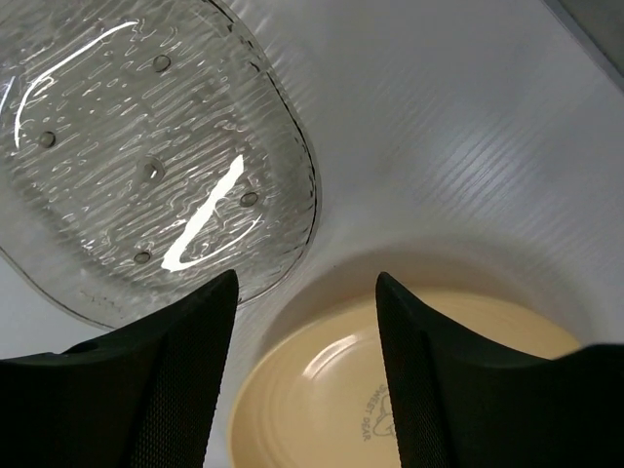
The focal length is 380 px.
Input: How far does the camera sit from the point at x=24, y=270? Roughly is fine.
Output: The camera is 0.19 m from the point at x=24, y=270.
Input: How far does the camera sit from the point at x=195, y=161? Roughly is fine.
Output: The camera is 0.17 m from the point at x=195, y=161.
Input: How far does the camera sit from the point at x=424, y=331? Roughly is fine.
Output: The camera is 0.09 m from the point at x=424, y=331.
